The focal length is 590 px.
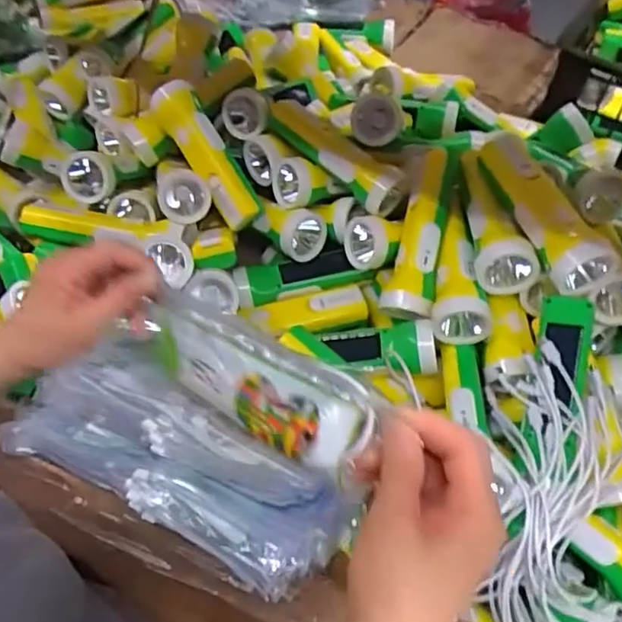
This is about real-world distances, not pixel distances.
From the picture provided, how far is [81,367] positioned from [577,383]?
1.333 feet

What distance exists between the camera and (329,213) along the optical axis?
2.099ft

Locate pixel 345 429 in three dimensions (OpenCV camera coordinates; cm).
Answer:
(1.8, 6.2, 30.9)

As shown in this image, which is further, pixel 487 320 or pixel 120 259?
pixel 487 320

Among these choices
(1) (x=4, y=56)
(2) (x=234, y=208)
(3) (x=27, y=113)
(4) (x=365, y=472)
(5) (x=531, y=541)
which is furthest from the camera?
(1) (x=4, y=56)

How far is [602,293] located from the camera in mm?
524

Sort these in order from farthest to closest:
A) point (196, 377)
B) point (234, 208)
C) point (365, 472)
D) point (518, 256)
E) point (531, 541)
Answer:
1. point (234, 208)
2. point (518, 256)
3. point (531, 541)
4. point (196, 377)
5. point (365, 472)

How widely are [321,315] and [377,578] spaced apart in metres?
0.357

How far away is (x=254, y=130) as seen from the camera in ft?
2.140

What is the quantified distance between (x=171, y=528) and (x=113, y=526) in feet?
0.205

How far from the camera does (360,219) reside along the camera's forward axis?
23.22 inches

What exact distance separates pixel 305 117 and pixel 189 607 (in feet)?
1.525

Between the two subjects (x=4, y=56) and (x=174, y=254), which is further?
(x=4, y=56)

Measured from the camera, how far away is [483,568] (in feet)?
0.865

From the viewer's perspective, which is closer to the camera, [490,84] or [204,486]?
[204,486]

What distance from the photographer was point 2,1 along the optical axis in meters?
0.916

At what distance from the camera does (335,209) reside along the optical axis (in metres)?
0.638

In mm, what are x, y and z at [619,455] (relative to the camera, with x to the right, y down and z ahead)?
(243, 114, 465)

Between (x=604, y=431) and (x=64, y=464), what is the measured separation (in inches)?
16.34

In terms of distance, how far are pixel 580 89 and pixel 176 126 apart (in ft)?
1.757

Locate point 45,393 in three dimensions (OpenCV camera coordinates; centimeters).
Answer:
(-21.8, 6.8, 48.5)

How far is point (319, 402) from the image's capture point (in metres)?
0.320

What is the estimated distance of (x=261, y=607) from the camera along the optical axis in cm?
41.2
